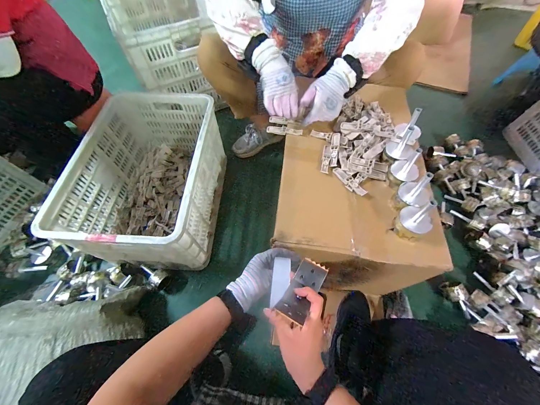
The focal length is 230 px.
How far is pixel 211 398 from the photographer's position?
385 mm

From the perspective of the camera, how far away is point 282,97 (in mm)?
569

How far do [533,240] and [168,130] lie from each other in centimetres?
139.5

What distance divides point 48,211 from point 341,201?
2.438ft

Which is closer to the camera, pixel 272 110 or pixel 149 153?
pixel 272 110

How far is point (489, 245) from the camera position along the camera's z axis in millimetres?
791

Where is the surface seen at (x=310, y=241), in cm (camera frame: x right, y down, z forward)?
(8.7, 8.4, 48.6)

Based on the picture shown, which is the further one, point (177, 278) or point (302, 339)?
point (177, 278)

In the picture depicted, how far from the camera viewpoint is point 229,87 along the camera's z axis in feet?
2.584

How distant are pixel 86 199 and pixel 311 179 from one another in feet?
2.246

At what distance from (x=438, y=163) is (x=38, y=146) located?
172.6 centimetres

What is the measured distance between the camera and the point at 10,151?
90.2cm

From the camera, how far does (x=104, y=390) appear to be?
10.83 inches

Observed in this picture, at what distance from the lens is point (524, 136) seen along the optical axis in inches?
42.24

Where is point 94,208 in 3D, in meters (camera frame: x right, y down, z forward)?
(-0.569, 0.019, 0.735)

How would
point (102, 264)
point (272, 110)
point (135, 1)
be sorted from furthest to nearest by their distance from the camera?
point (135, 1) → point (102, 264) → point (272, 110)

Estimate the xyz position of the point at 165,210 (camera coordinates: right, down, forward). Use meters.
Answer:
(-0.411, 0.034, 0.894)

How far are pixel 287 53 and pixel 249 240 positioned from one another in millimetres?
668

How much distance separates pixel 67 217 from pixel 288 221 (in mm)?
626

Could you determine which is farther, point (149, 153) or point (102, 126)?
point (149, 153)

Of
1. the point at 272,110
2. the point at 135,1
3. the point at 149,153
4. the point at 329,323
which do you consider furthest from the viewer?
the point at 135,1

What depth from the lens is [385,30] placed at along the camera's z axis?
54.7 cm

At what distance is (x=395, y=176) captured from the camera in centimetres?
53.7
